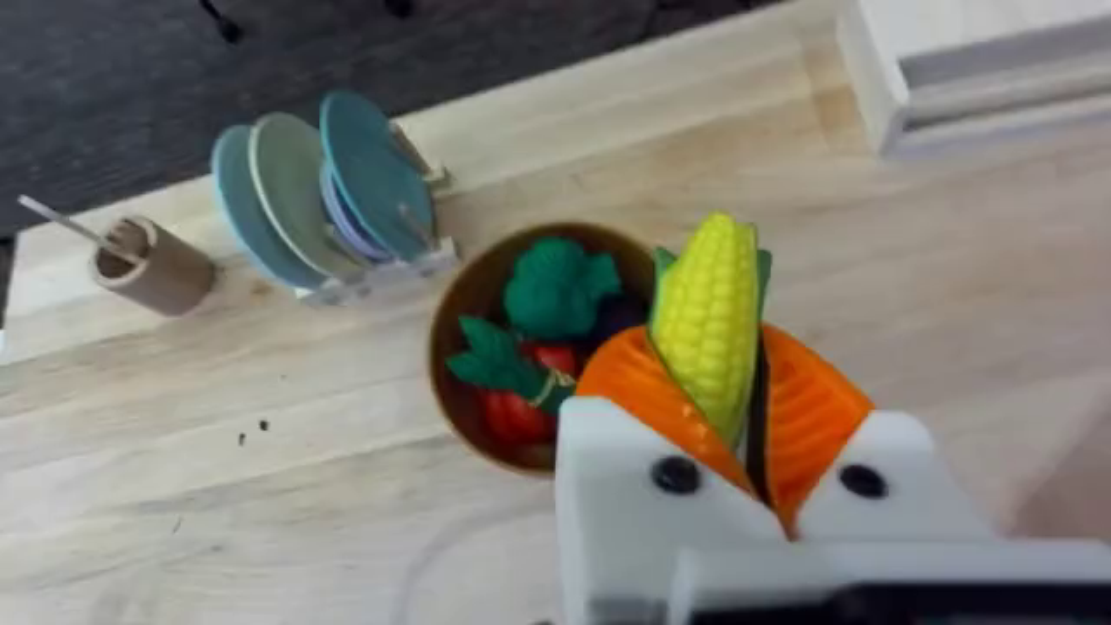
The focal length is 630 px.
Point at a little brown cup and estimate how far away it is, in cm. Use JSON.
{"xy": [155, 266], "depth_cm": 46.3}
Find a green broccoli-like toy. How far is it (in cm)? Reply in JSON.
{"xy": [559, 289], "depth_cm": 32.6}
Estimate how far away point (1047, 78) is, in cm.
39.4
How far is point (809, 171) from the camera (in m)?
0.434
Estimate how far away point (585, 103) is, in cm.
49.5
